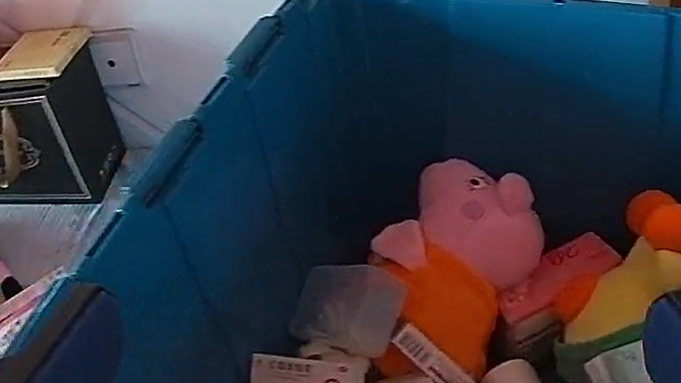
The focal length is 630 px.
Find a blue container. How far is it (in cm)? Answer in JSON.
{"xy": [325, 116], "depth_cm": 49.6}
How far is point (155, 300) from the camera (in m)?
0.297
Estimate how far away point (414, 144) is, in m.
0.533
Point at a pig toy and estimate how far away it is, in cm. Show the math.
Pixel: (472, 241)
Opposite edges: (394, 224), (513, 284)
Size in the image = √((513 - 394)² + (284 - 224)²) = 133 px
True size ≈ 10.3 cm
Distance from the camera = focal length · true size / size in the image = 630 · 10.3 / 133 = 48.8 cm
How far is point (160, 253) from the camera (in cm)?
30.2
